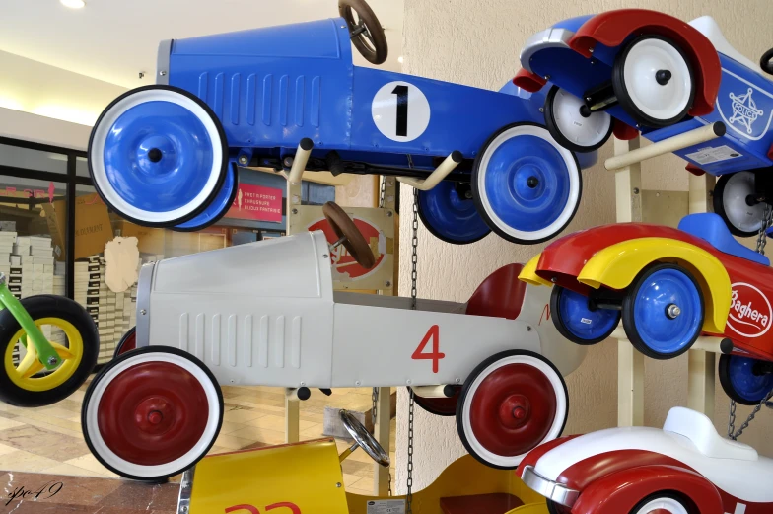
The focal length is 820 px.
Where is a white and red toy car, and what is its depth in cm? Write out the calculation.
Location: (322, 349)
Edge pixels: (90, 385), (583, 349)
Size in pixels = √((583 - 90)² + (385 - 349)²) = 494 px
Actual size ≈ 79.1 cm
Distance = focal length · actual size / size in pixels = 820 · 79.1 / 494 = 131.3 cm
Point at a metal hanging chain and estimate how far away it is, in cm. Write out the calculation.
Location: (411, 393)
Edge pixels: (408, 511), (414, 188)
Size in pixels = √((414 - 408)² + (511 - 188)²) = 323 px
Actual size ≈ 62.3 cm
Distance = focal length · actual size / size in pixels = 820 · 62.3 / 323 = 158.2 cm
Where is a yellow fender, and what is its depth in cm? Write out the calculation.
Location: (664, 250)
Edge pixels: (591, 257), (729, 289)
Size in pixels = √((729 - 591)² + (289 - 257)²) = 142 px
Actual size ≈ 19.6 cm
Distance = focal length · actual size / size in pixels = 820 · 19.6 / 142 = 113.2 cm
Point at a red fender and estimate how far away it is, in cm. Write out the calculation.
Location: (662, 27)
Edge pixels: (593, 17), (721, 74)
Size in pixels = √((721 - 593)² + (74 - 17)²) = 140 px
Actual size ≈ 19.7 cm
Distance = focal length · actual size / size in pixels = 820 · 19.7 / 140 = 115.4 cm
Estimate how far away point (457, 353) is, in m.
1.390
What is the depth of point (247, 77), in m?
1.301
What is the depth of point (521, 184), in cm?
134.2
